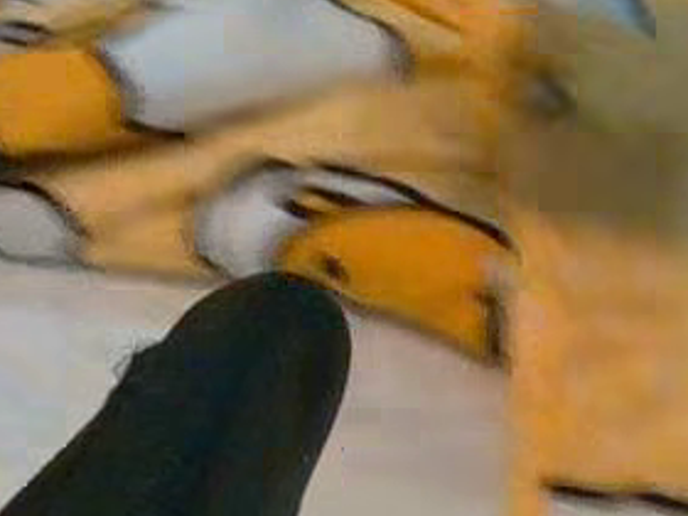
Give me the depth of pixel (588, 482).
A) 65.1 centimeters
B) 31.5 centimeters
B)
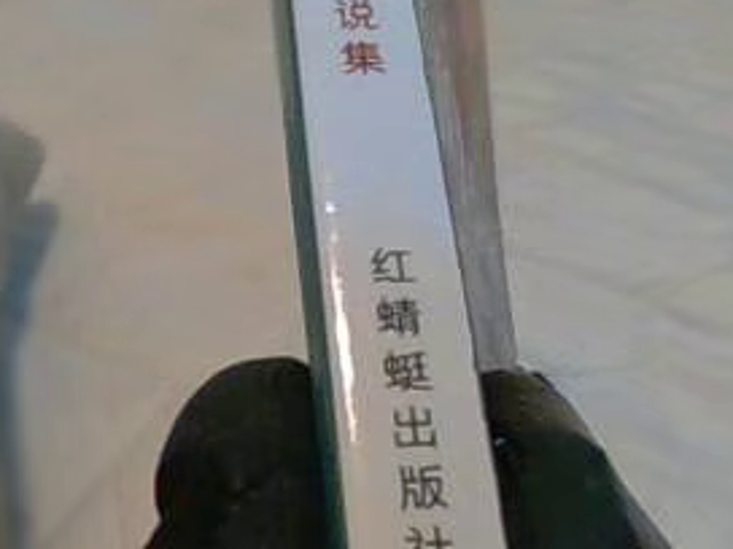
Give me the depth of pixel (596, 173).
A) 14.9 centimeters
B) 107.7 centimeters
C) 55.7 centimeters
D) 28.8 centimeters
C)
